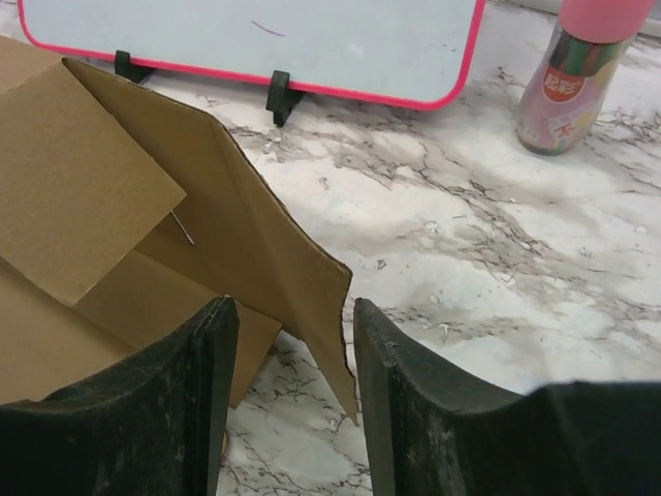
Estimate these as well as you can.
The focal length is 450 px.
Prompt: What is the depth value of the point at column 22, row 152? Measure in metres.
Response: 0.128

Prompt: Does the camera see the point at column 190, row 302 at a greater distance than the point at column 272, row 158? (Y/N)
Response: N

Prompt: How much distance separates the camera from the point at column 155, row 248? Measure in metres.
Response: 0.307

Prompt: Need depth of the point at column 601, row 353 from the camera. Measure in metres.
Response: 0.263

